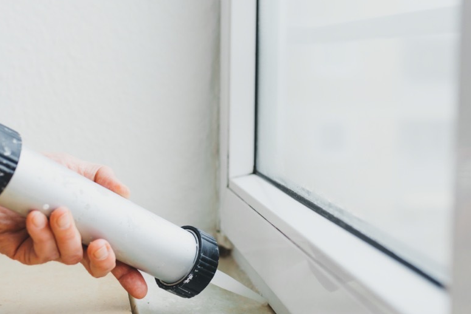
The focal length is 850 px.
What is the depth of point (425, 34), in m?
0.629
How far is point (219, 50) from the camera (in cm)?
110.0
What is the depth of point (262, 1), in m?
1.029
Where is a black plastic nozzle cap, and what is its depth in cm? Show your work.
Location: (198, 268)
Edge pixels: (182, 296), (212, 237)
Size in pixels = sqrt((212 - 182)^2 + (296 - 237)^2) = 66 px
True size: about 6.3 cm
Distance from the camera = focal length * true size / size in pixels = 850 * 6.3 / 66 = 81.1 cm
